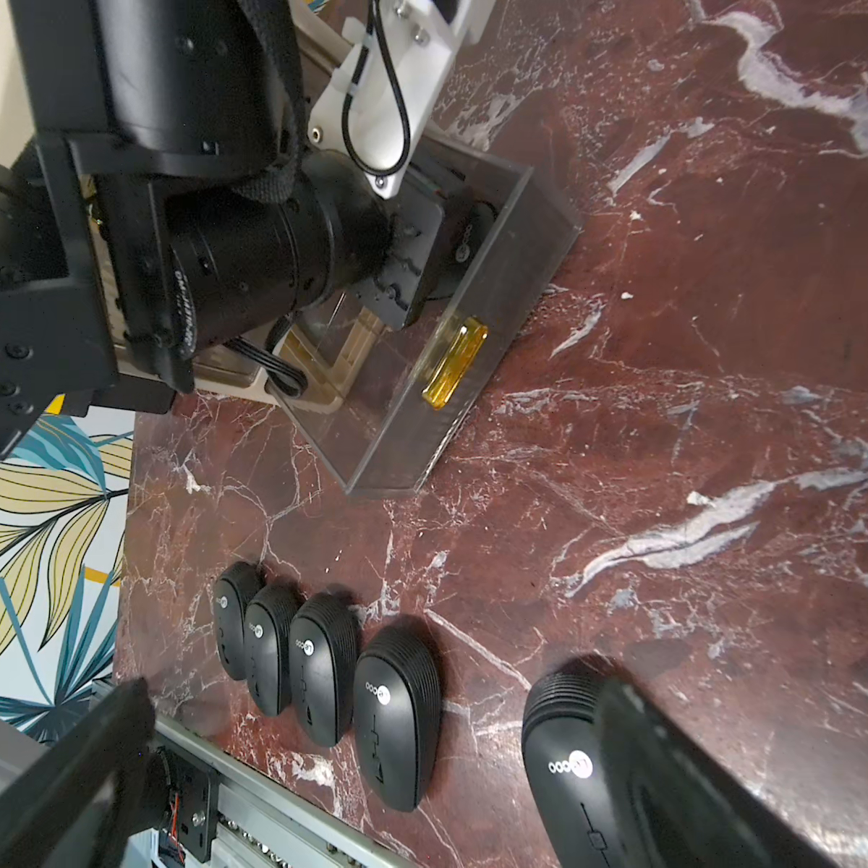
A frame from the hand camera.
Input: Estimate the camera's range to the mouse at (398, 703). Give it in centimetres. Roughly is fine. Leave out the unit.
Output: 29
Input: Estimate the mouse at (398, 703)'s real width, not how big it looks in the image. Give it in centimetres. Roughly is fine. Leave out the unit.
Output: 6
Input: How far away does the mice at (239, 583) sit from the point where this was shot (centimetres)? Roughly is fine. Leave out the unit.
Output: 45
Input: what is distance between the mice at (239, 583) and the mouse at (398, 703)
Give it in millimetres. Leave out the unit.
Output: 207
